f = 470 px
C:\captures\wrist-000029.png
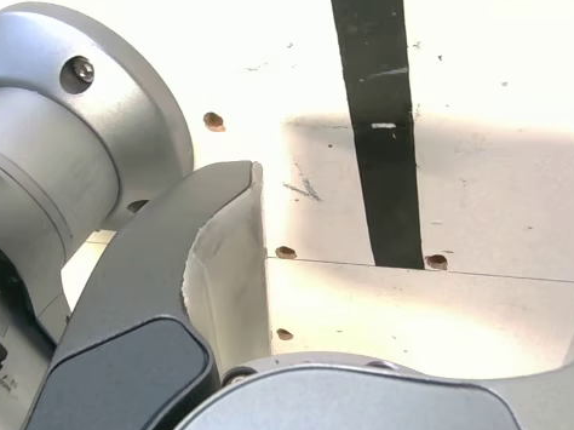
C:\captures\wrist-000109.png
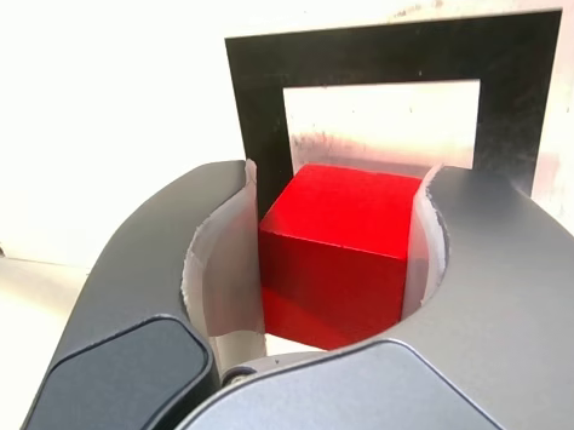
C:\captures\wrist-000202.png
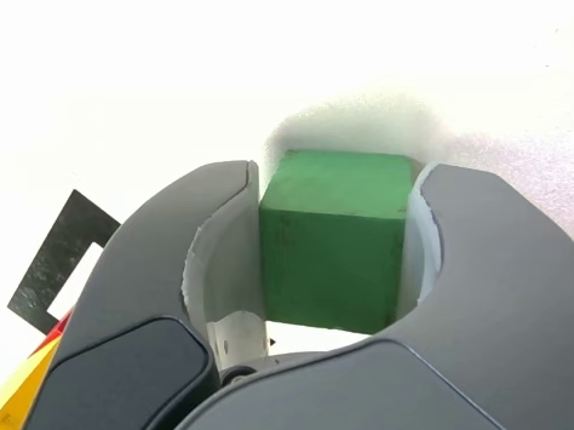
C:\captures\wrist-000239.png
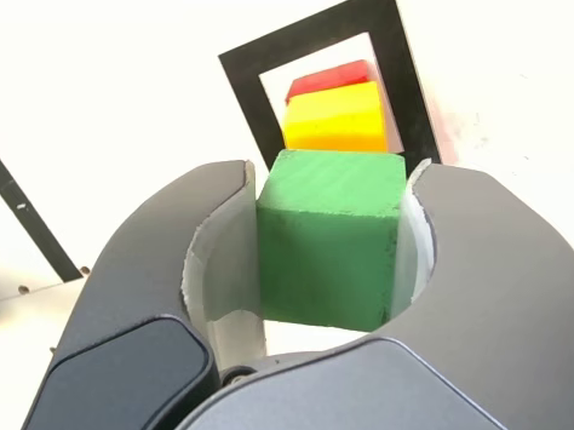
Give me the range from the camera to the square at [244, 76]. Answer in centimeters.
roughly 26.3 centimetres

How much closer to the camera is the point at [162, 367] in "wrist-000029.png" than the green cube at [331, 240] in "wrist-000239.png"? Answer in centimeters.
5.0 centimetres

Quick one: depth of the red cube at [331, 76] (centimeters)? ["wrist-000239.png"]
roughly 25.0 centimetres

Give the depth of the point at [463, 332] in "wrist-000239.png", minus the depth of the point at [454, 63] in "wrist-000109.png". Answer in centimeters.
-7.7 centimetres

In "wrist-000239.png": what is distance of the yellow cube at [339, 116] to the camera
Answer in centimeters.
roughly 18.6 centimetres

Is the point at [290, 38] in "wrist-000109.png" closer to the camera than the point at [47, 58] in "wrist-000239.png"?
yes

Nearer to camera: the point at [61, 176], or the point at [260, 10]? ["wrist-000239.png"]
the point at [260, 10]

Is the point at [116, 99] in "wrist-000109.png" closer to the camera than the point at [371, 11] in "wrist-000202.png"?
no

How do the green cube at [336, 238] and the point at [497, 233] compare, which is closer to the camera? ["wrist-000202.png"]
the point at [497, 233]

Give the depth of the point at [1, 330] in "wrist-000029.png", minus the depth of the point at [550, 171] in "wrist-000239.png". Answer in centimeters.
-13.6 centimetres

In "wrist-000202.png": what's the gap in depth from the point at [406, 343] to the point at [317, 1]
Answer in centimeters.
roughly 7.1 centimetres

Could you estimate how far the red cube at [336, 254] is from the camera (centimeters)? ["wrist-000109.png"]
roughly 11.5 centimetres

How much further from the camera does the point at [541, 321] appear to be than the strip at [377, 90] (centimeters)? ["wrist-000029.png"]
roughly 4.7 centimetres

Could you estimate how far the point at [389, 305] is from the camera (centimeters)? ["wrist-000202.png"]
roughly 11.9 centimetres

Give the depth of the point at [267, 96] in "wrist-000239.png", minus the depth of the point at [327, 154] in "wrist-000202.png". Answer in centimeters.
11.8 centimetres

